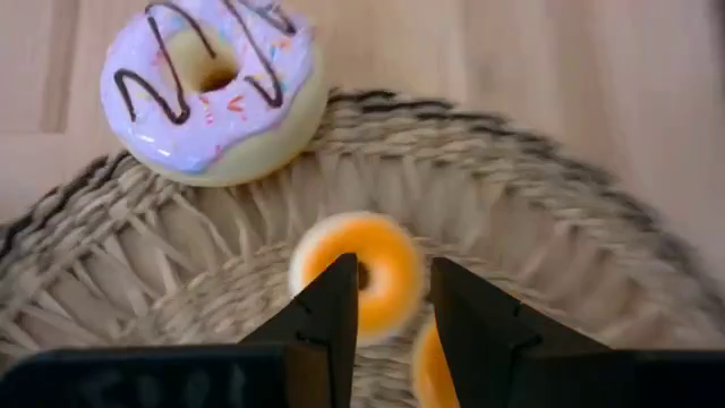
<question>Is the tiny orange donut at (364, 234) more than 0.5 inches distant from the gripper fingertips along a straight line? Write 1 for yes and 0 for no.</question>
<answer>1</answer>
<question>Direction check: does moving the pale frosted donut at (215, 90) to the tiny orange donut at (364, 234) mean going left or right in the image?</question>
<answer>right</answer>
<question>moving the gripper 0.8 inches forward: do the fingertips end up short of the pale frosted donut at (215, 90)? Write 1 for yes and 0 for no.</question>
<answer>1</answer>
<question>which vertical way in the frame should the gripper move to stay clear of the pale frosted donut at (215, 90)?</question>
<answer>down</answer>
